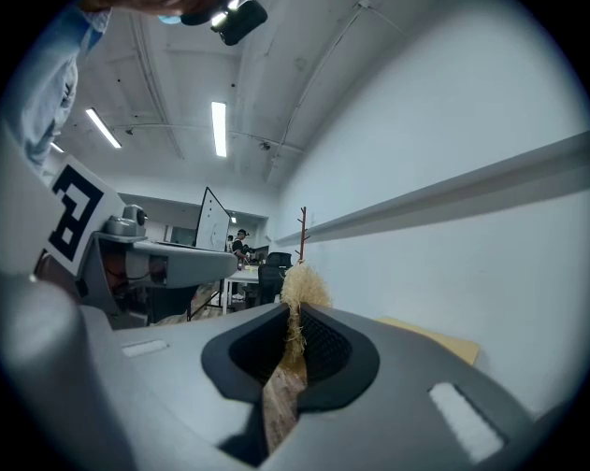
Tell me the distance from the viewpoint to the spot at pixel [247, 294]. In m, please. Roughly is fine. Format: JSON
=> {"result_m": 1.7}
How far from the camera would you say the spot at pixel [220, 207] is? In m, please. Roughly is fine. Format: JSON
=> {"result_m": 1.8}
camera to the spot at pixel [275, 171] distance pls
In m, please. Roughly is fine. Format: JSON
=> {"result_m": 3.2}
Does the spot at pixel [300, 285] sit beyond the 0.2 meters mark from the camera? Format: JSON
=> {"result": false}
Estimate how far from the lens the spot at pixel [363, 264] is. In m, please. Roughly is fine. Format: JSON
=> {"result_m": 1.0}
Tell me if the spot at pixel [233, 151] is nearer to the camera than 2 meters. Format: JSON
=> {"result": false}
